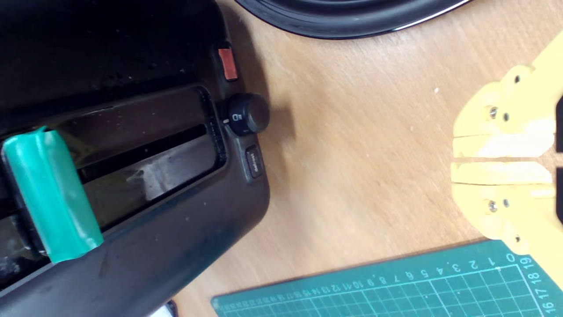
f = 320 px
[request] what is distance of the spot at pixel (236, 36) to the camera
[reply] 0.334 metres.
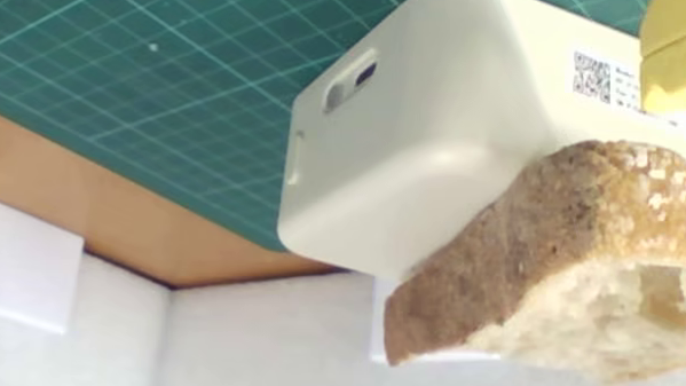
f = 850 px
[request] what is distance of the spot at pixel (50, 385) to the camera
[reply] 0.529 metres.
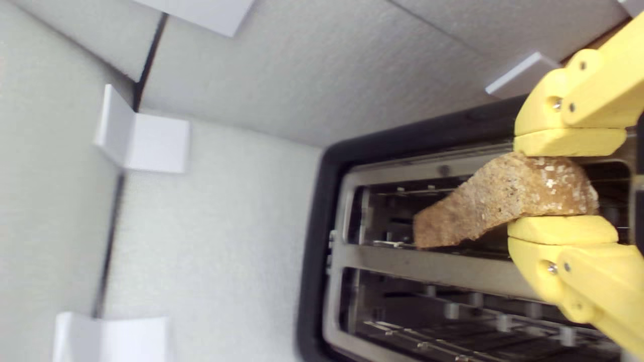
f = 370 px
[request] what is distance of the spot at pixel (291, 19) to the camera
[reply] 0.323 metres.
